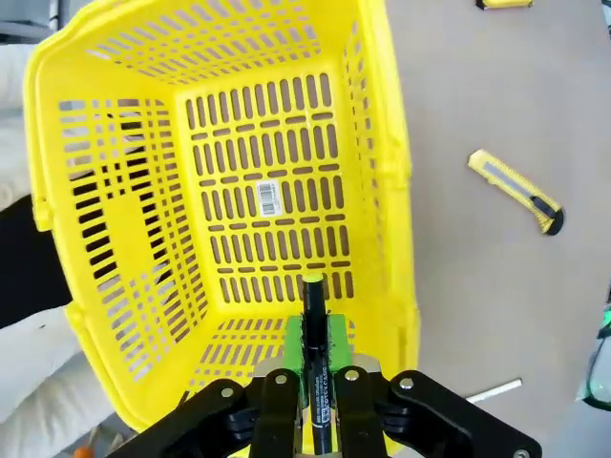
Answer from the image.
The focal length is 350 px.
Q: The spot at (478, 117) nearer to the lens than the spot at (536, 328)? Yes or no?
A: yes
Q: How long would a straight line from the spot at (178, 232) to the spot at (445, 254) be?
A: 29.8cm
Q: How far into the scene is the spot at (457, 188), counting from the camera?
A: 34.0cm
